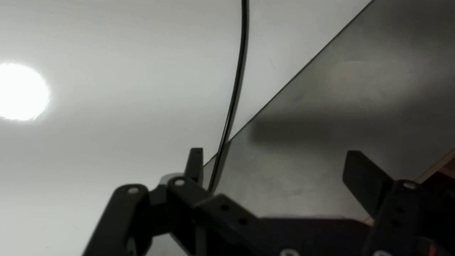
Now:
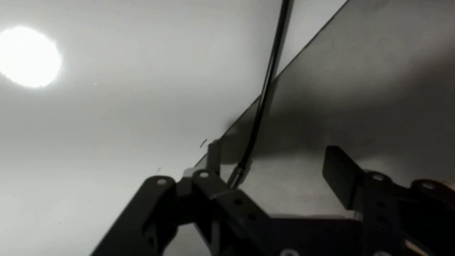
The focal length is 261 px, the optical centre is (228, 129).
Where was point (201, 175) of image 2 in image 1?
on the gripper
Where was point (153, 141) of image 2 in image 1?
[137, 181]
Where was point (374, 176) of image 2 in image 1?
on the gripper
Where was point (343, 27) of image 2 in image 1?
[279, 108]
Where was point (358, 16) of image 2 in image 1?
[288, 102]
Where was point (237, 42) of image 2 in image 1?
[206, 113]
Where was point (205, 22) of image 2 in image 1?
[184, 99]
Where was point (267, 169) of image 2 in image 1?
hidden
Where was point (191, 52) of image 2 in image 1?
[173, 118]
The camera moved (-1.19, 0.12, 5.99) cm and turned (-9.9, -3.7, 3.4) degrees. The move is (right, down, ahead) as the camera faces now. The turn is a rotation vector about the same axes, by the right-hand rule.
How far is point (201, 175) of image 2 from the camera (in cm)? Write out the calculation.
Match in image 1: it moves with the camera, so can't triangulate
Depth ≈ 12.0 cm
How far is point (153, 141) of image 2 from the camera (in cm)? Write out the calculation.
Match in image 1: (137, 181)
Lens distortion: small
Without the rotation = (137, 181) rotated by (9.9, 3.7, -3.4) degrees = (159, 139)
Disparity in x = 159 - 153 = 6 px, too small to triangulate
Depth ≈ 17.5 cm
